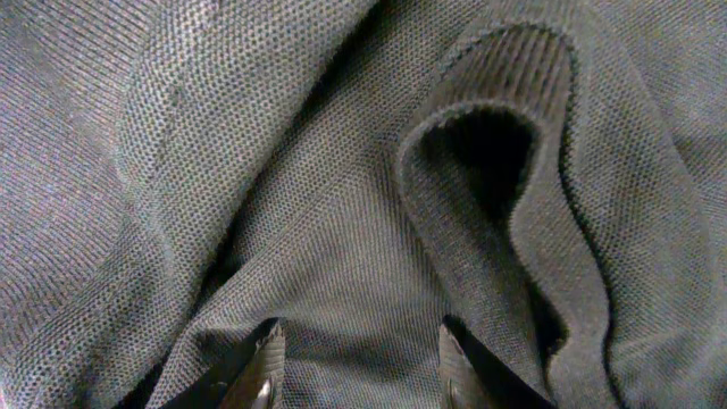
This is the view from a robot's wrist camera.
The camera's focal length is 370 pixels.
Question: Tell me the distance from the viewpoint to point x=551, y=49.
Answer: It's 6.8 cm away.

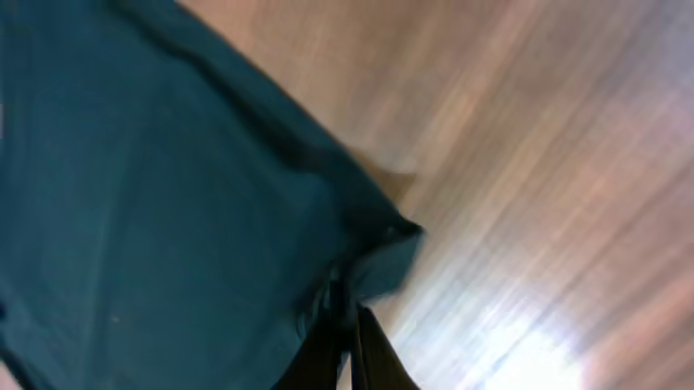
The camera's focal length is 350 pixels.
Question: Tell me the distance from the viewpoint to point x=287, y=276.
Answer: It's 22.6 cm away.

